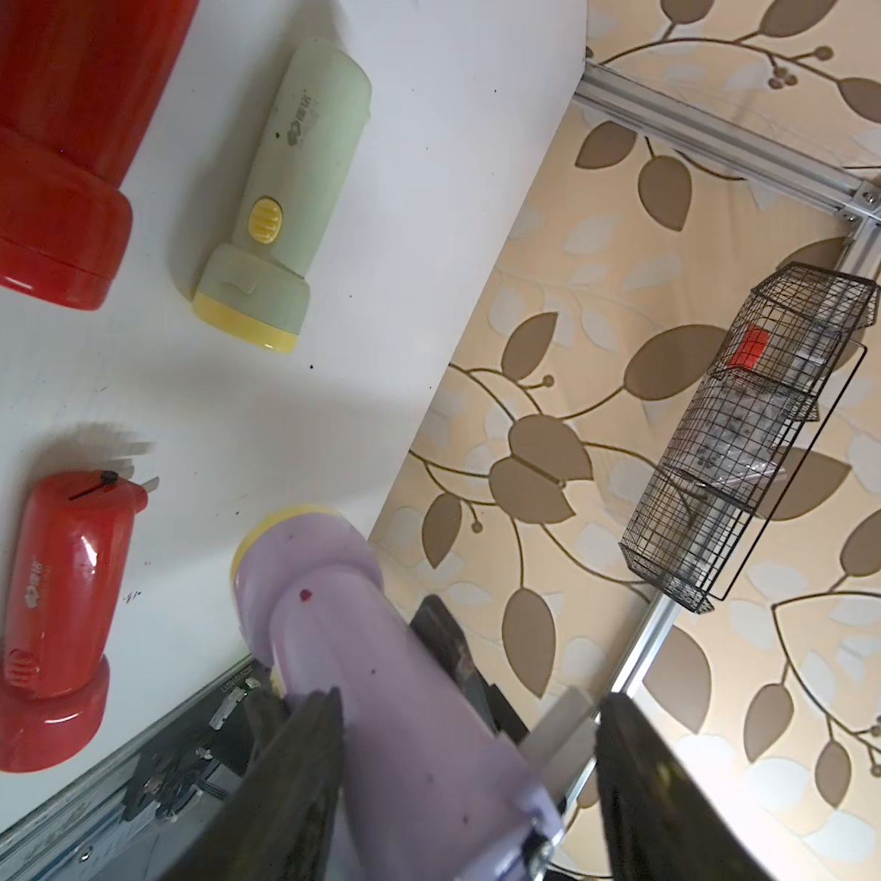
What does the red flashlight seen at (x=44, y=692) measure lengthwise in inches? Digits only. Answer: 4.9
